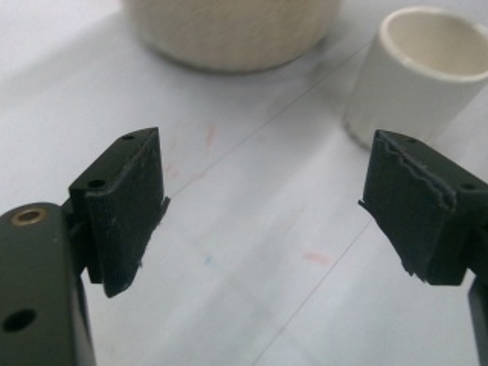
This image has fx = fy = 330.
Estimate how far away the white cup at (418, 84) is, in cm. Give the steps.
Real size ≈ 5.8 cm
Edge pixels: (364, 59), (465, 106)
Size in the image = √((465 − 364)² + (106 − 59)²) = 111 px
Depth = focal length × real size / size in the image = 330 × 5.8 / 111 = 17.2 cm
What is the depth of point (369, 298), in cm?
16.9
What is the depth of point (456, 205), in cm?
7.5
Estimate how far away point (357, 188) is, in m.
0.206
